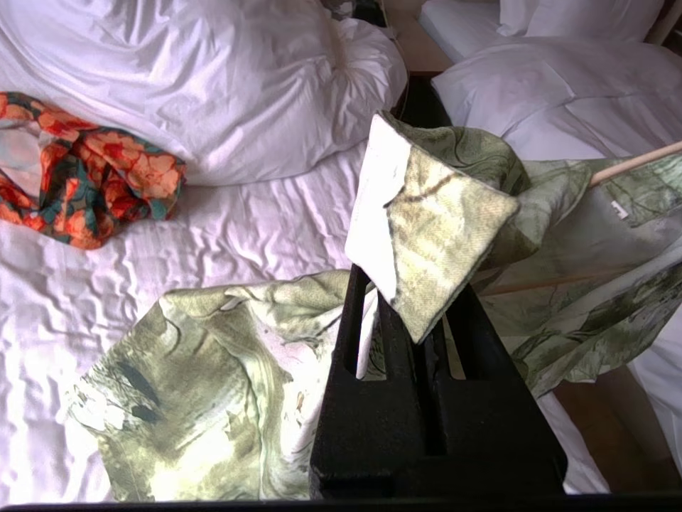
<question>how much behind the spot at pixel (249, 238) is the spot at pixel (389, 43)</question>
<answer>approximately 435 mm</answer>
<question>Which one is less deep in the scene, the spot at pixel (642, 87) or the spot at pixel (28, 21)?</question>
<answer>the spot at pixel (28, 21)</answer>
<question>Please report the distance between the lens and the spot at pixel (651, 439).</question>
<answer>approximately 1460 mm</answer>
